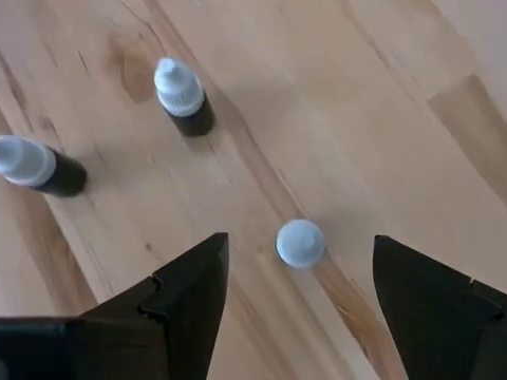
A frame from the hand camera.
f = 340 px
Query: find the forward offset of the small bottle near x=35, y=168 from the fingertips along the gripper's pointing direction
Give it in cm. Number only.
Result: 2.7
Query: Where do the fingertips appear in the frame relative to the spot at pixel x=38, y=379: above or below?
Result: above
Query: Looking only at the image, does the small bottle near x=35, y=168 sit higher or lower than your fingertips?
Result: higher
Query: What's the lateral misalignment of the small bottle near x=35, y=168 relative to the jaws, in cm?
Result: left by 10.1
